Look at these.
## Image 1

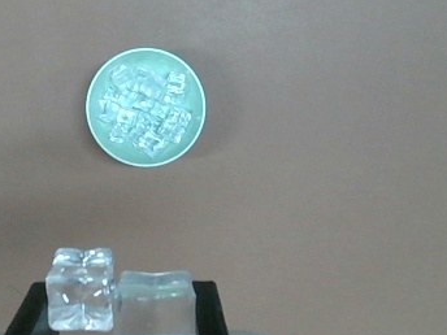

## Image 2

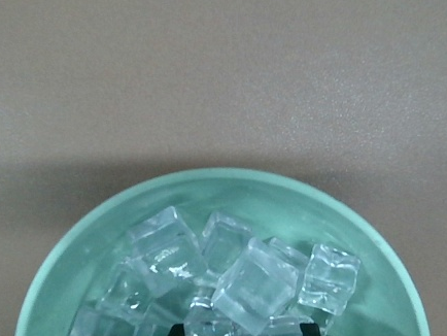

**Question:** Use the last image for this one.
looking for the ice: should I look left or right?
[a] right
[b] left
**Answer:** a

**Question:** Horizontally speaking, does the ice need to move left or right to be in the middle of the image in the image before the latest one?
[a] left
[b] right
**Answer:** b

